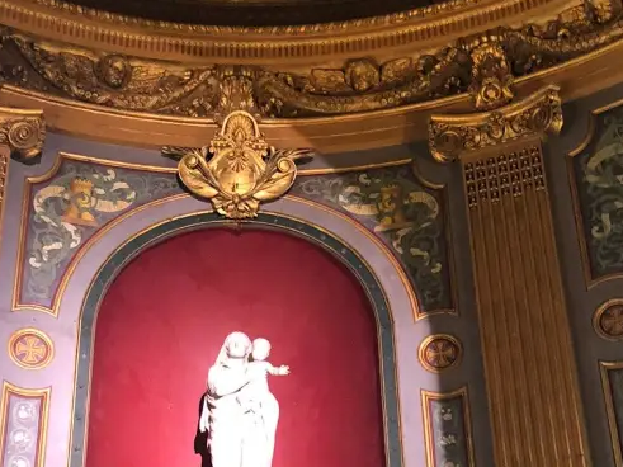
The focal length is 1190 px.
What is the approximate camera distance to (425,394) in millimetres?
9194

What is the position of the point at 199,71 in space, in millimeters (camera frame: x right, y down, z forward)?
(-1007, -1457, 10701)

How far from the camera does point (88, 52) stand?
10417mm

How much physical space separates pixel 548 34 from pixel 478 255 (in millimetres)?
2082

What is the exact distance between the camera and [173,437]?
9.33 m

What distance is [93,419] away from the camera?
9.08m

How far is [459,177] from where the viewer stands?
1016 cm

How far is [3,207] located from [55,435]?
1.97 metres

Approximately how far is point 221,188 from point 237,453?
274 cm

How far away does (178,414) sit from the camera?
9.43m

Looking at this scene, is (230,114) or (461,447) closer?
(461,447)

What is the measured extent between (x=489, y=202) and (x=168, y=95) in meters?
3.03

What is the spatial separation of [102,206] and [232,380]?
220cm

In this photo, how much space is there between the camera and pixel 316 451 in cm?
936

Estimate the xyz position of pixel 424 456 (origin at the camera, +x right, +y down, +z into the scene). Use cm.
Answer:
(85, 167, 892)

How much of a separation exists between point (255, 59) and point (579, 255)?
3471 millimetres

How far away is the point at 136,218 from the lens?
32.9ft

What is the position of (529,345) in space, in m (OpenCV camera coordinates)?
(1.64, 0.85, 9.02)

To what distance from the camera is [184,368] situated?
9648 mm
